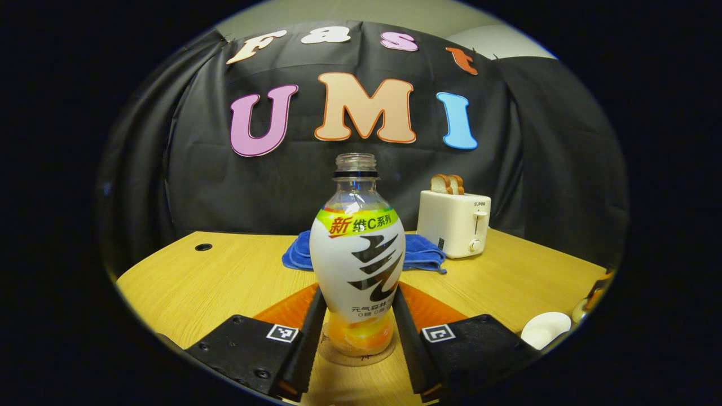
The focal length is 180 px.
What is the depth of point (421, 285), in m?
0.270
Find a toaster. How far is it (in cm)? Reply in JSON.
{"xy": [452, 224], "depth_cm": 35.6}
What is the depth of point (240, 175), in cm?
50.4
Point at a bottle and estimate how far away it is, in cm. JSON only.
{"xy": [357, 240], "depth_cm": 8.5}
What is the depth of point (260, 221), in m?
0.547
